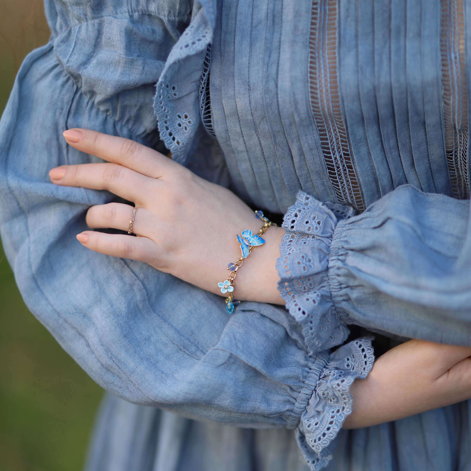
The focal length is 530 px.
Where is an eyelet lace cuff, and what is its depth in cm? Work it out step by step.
Position in the image: (310, 270)
Endpoints: (302, 191), (316, 351)
Size in pixels = sqrt((316 - 302)**2 + (351 - 191)**2) = 161 px
Actual size ~ 10.5 cm
Distance from the camera = focal length * actual size / size in pixels = 530 * 10.5 / 161 = 34.6 cm
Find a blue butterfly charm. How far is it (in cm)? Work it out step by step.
Position in the image: (248, 241)
Endpoints: (241, 249), (255, 234)
Size in pixels = sqrt((255 - 241)**2 + (249 - 234)**2) = 21 px
Actual size ~ 1.5 cm
Distance from the camera = focal length * actual size / size in pixels = 530 * 1.5 / 21 = 37.9 cm
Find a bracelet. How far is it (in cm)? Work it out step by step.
Position in the image: (246, 250)
Endpoints: (226, 307), (263, 213)
Size in pixels = sqrt((263 - 226)**2 + (307 - 213)**2) = 101 px
Actual size ~ 7.1 cm
Distance from the camera = focal length * actual size / size in pixels = 530 * 7.1 / 101 = 37.3 cm
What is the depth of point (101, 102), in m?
0.359
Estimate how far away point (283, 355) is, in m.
0.364
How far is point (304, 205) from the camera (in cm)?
36.8
